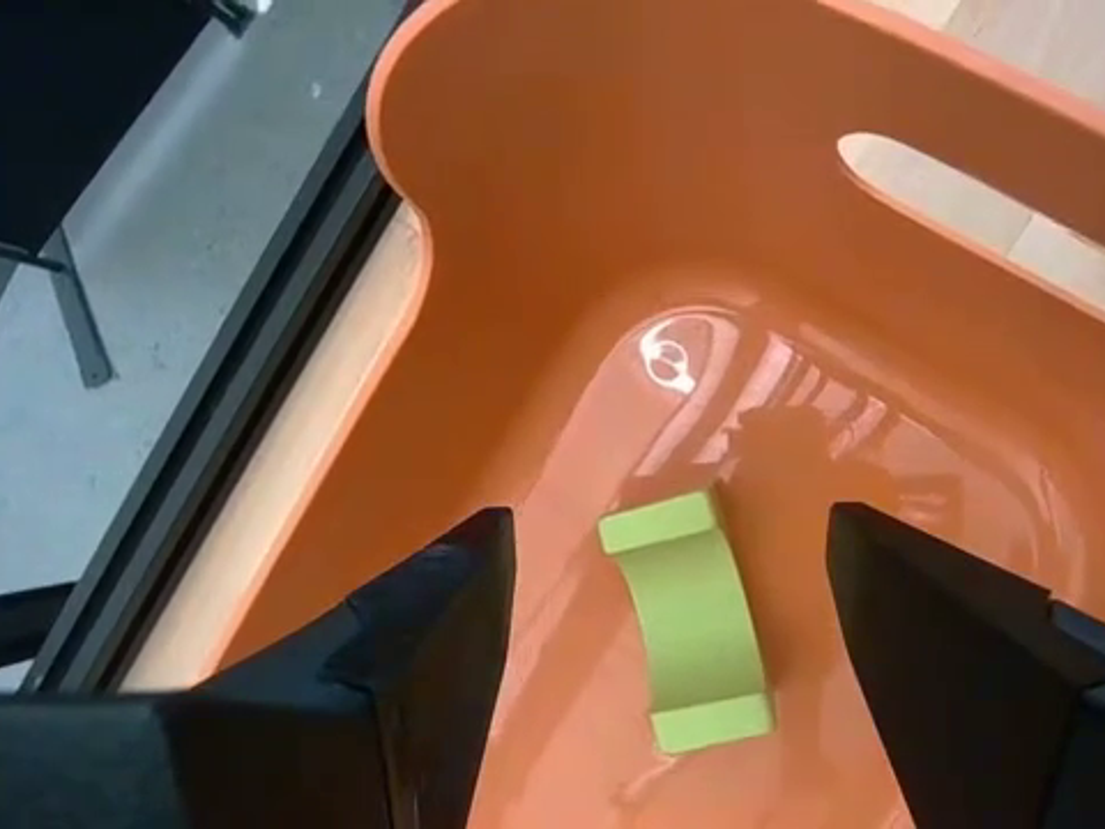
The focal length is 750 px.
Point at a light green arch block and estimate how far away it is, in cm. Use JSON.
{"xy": [687, 620], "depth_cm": 19.1}
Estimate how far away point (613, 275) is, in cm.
19.8
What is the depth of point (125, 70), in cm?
112.6
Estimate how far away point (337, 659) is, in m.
0.06
